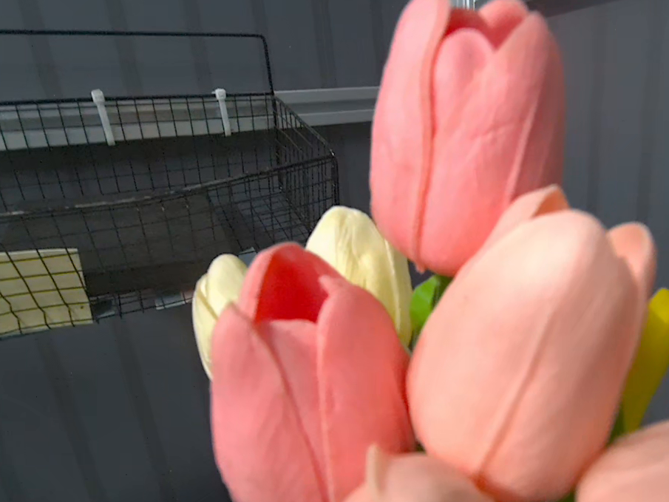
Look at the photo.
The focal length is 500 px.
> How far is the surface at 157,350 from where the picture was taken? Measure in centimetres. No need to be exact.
50
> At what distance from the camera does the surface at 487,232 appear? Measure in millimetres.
79
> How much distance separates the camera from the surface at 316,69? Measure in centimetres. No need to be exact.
52
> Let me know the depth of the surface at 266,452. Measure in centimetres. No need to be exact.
8
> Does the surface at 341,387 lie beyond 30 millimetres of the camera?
Yes.
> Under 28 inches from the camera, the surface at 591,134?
Yes.
